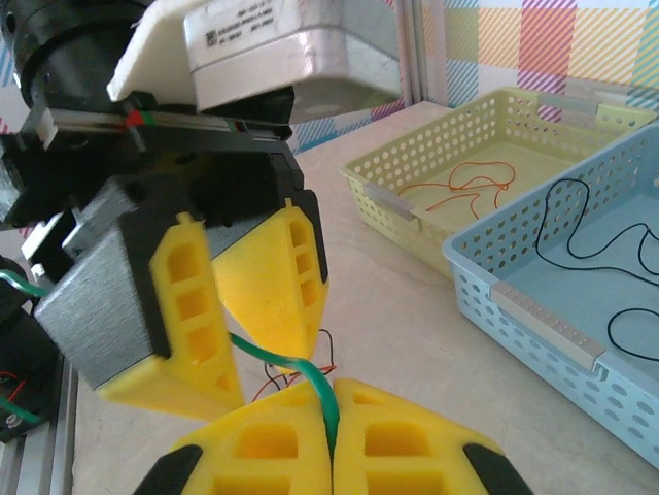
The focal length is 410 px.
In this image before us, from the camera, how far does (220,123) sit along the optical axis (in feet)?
0.458

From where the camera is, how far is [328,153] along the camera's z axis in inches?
29.23

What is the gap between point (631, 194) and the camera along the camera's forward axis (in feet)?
1.454

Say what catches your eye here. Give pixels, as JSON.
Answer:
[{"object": "green cable", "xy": [324, 390]}]

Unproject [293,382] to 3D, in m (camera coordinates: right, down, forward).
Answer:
(-0.028, 0.122, 0.371)

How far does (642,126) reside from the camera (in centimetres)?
43.5

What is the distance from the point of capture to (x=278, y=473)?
59 mm

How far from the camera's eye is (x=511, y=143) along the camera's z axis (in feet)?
1.966

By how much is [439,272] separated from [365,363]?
0.431 ft

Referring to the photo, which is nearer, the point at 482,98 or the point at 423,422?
the point at 423,422

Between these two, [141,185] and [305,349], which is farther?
[305,349]

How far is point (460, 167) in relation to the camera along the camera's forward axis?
584 millimetres

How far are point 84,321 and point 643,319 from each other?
40.0cm

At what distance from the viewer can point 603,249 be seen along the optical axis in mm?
400

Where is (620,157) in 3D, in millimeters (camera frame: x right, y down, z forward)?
(299, -93, 405)

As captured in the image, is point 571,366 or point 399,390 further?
point 399,390

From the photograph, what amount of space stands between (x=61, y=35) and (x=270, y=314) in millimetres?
116

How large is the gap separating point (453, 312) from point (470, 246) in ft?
0.232
